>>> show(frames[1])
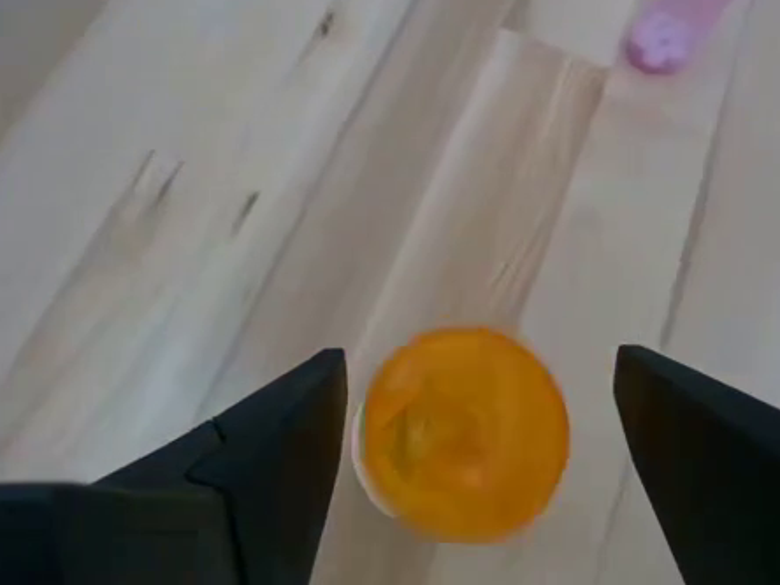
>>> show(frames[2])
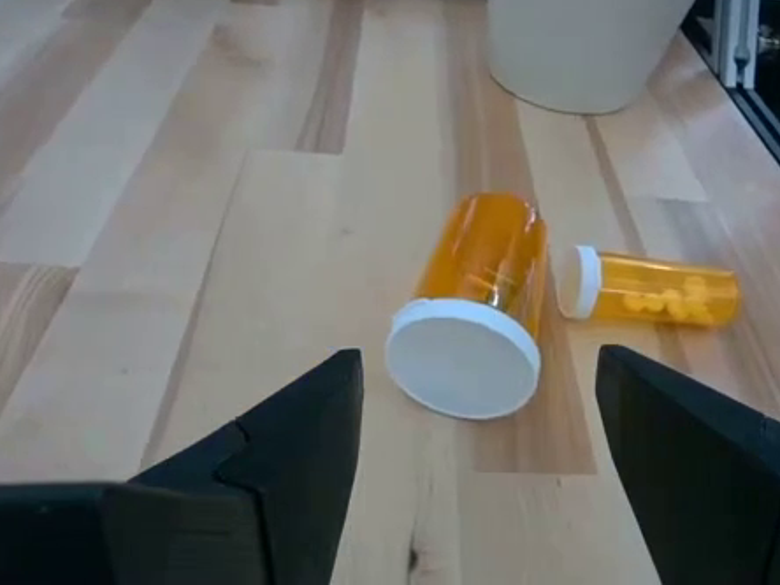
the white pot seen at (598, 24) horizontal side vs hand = right
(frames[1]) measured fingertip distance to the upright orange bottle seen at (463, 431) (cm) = 1
